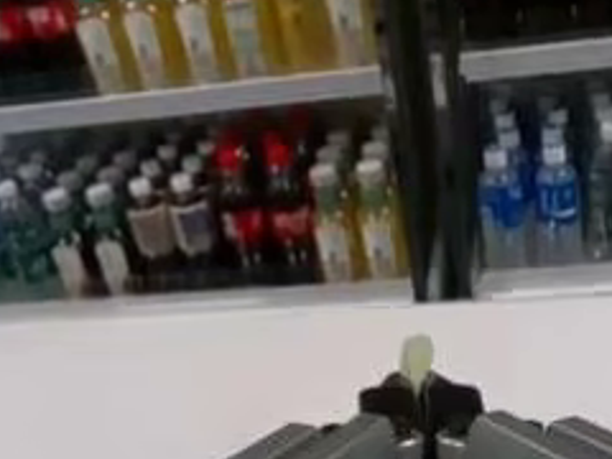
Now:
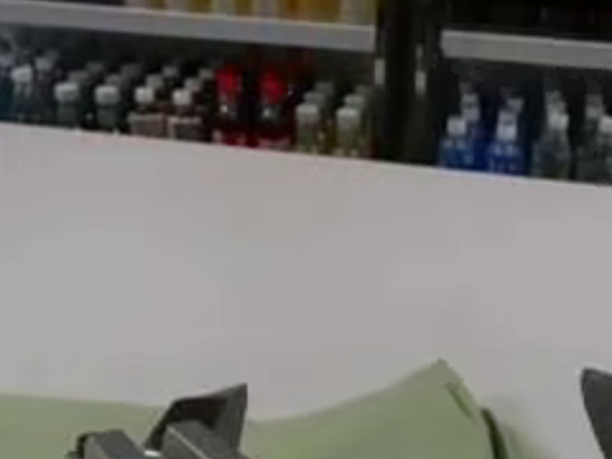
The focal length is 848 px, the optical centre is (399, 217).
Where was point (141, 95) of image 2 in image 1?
[136, 189]
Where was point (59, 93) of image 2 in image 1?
[49, 202]
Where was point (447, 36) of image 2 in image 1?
[466, 59]
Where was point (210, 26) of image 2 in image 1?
[198, 99]
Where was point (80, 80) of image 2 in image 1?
[69, 183]
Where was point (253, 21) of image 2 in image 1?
[244, 84]
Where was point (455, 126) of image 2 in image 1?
[493, 158]
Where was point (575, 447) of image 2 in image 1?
out of view
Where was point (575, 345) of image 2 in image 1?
out of view
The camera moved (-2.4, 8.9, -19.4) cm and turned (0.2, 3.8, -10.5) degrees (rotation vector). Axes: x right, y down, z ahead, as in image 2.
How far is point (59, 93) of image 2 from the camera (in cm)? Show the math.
In image 1: (49, 202)
Lens distortion: small
Corrected for the turn = (49, 202) rotated by (-0.2, -3.8, 10.5) degrees = (-10, 134)
Parallax in x = -10 − 59 = -69 px
Pixels from centre = -10 − 399 = -409 px
Depth = (focal length × move right − pixels from centre × move ahead) ÷ parallax = (848 × (-2.4) − (-409) × (-19.4)) ÷ (-69) = (-2035.2 − 7934.6) ÷ (-69) = -9969.8 ÷ (-69) = 144.5 cm
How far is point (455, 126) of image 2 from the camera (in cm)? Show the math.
In image 1: (493, 158)
Lens distortion: small
Corrected for the turn = (493, 158) rotated by (-0.2, -3.8, 10.5) degrees = (446, 174)
Parallax in y = 174 − 126 = 48 px
Pixels from centre = 174 − 217 = -43 px
Depth = (focal length × move down − pixels from centre × move ahead) ÷ parallax = (848 × 8.9 − (-43) × (-19.4)) ÷ 48 = (7547.2 − 834.2) ÷ 48 = 6713 ÷ 48 = 139.9 cm
